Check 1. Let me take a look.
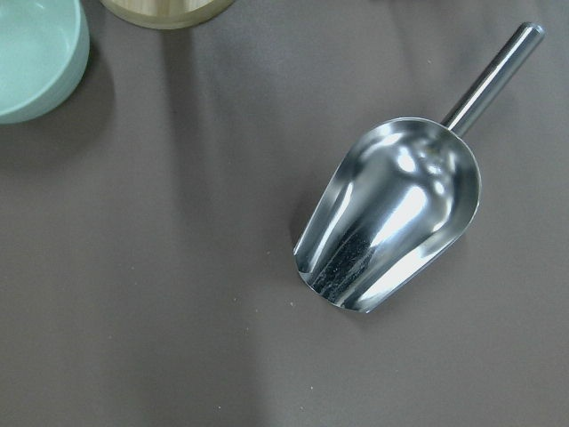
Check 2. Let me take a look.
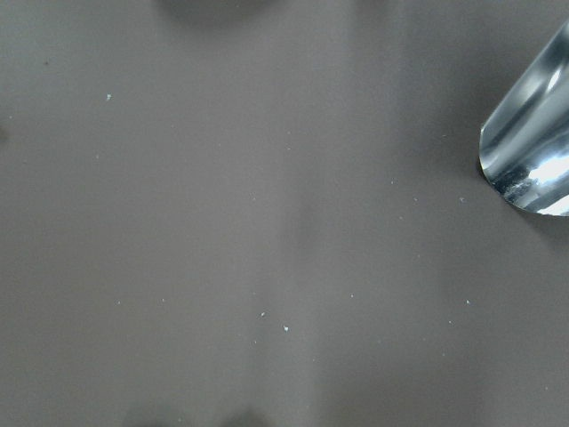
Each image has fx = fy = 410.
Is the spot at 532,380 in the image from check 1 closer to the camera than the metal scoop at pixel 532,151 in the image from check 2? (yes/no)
no
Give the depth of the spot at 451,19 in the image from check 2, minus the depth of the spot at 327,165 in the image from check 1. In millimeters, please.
-53
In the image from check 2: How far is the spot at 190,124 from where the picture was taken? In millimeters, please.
331
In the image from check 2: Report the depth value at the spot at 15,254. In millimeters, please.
374
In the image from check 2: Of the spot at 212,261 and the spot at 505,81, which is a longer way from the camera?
spot at 212,261
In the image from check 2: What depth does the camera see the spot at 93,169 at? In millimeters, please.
356
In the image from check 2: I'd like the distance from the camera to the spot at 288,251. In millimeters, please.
295
